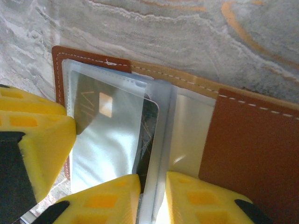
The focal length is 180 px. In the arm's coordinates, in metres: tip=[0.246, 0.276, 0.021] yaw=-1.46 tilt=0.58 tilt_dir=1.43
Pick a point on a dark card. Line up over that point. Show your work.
Dark card: pixel (147, 133)
Spot straight below the gripper: (152, 181)
Offset right in the picture ≈ 0.000 m
Offset up in the picture ≈ 0.029 m
Picture right, in the arm's axes = (cos(yaw), sin(yaw)) = (cos(-1.46), sin(-1.46)) = (0.111, -0.994)
Picture up, in the arm's axes = (-sin(yaw), cos(yaw)) = (0.994, 0.111)
Move = offset right × picture right + offset up × picture up = 0.000 × (0.111, -0.994) + 0.029 × (0.994, 0.111) = (0.029, 0.003) m
Target = tip + move = (0.246, 0.276) + (0.029, 0.003) = (0.275, 0.279) m
Length of the move = √(0.029² + 0.003²) = 0.029 m
Lined up already (within 0.02 m)? 0.029 ≥ 0.02, so no
